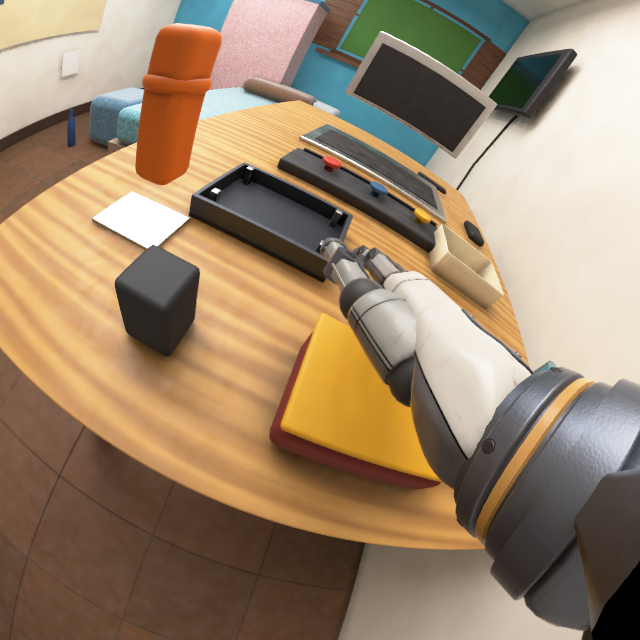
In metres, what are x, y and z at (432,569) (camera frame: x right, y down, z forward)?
(0.305, 0.677, 0.507)

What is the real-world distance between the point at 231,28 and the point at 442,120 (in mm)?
2531

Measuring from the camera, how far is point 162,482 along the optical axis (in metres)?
0.693

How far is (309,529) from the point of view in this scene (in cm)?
20.2

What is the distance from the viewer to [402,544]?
219 millimetres

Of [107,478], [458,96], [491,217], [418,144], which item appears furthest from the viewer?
[418,144]

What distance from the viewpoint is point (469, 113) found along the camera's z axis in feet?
2.408

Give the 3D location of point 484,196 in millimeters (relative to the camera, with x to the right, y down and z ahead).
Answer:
(864, -649, 1207)

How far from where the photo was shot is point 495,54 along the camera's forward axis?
1458mm

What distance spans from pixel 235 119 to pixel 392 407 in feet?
2.781

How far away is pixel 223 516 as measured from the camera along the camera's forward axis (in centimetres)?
71.3

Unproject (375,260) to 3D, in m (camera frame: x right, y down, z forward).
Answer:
(0.035, -0.037, 0.171)

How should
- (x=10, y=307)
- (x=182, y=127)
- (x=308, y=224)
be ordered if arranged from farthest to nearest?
(x=308, y=224) → (x=10, y=307) → (x=182, y=127)

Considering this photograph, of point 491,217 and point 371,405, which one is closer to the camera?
point 371,405

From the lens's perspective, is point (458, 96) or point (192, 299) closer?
point (192, 299)

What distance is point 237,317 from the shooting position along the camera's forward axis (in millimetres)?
299

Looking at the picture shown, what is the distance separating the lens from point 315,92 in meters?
2.307

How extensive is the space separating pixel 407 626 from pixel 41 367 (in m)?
0.969

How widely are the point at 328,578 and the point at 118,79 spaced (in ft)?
14.436

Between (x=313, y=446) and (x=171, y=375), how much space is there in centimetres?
14.3

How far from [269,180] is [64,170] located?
77.95 inches

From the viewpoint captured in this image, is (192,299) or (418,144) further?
(418,144)

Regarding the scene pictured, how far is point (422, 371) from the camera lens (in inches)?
3.32
